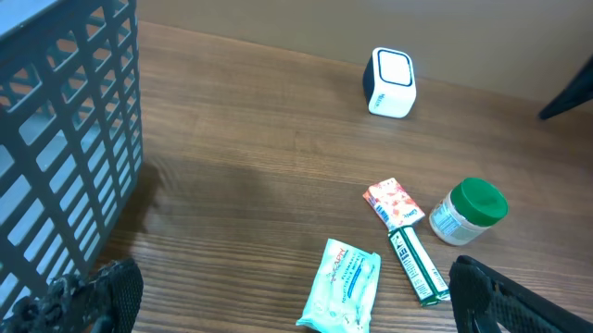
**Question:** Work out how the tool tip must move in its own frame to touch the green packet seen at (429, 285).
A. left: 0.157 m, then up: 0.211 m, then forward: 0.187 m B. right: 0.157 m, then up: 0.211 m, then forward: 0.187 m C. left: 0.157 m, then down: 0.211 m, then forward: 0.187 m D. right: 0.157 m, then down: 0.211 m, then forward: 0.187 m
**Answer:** D

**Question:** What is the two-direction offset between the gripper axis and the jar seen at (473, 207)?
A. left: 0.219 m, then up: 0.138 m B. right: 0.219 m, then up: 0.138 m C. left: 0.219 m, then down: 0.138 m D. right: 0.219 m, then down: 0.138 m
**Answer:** D

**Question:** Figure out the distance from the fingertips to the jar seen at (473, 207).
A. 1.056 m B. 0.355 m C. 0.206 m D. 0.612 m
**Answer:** B

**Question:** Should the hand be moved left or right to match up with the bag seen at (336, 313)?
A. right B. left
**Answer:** A

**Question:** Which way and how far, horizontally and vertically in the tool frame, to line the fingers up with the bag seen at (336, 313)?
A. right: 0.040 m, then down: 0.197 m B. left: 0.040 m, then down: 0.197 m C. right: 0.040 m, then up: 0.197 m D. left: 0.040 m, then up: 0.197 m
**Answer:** A

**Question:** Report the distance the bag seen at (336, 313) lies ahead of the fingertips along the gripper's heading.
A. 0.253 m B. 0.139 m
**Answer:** B

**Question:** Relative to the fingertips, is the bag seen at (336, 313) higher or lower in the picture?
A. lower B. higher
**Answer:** A

